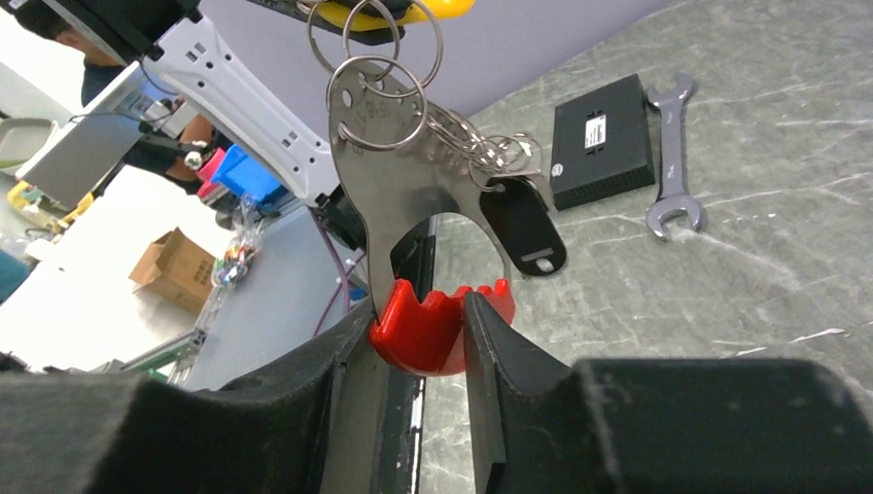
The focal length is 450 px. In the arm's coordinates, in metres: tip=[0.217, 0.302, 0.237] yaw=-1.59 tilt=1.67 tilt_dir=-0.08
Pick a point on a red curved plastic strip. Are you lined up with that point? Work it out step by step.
Red curved plastic strip: at (432, 332)
Going straight down, the gripper lands: below the image
Error right in the image ≈ 0.005 m
Error up in the image ≈ -0.018 m, ignoring height (the point only appears above the landing spot because of the viewpoint)
Image right, in the arm's axes = (cos(yaw), sin(yaw)) = (cos(-1.59), sin(-1.59)) = (-0.019, -1.000)
Image up, in the arm's axes = (-sin(yaw), cos(yaw)) = (1.000, -0.019)
Move = error right × image right + error up × image up = 0.005 × (-0.019, -1.000) + (-0.018) × (1.000, -0.019) = (-0.018, -0.005) m
Target = tip + move = (0.217, 0.302) + (-0.018, -0.005) = (0.199, 0.297) m
Length of the move = √((-0.018)² + (-0.005)²) = 0.019 m
Lined up (within 0.02 m)? 0.019 < 0.02, so yes
